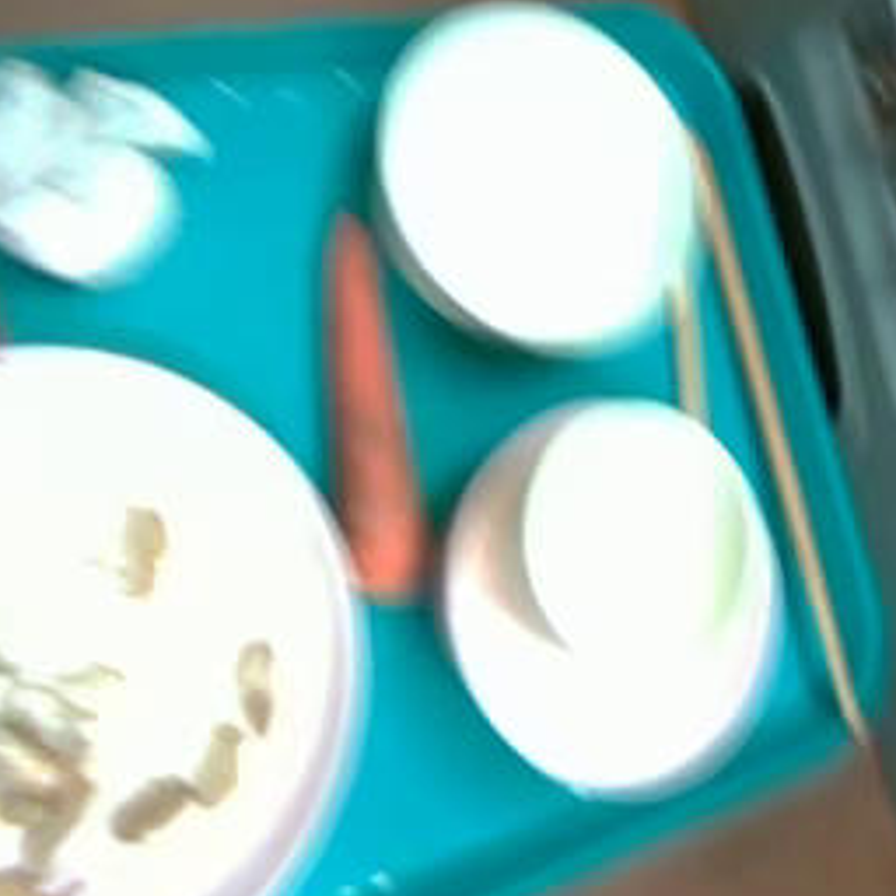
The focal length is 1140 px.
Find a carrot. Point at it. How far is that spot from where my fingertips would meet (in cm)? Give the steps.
Where the fingertips would meet: at (483, 689), depth ~ 9.5 cm
Carrot: at (376, 481), depth ~ 36.3 cm
Ahead = object depth - fingertip depth = 36.3 - 9.5 = 26.8 cm
Right of the fingertips ~ -3.7 cm
Down from the fingertips ~ 2.8 cm
Total distance = sqrt(ahead**2 + right**2 + down**2) = sqrt(26.8**2 + (-3.7)**2 + 2.8**2) = 27.2 cm
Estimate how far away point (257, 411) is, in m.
0.377
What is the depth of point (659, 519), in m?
0.345
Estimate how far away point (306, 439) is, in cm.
38.1
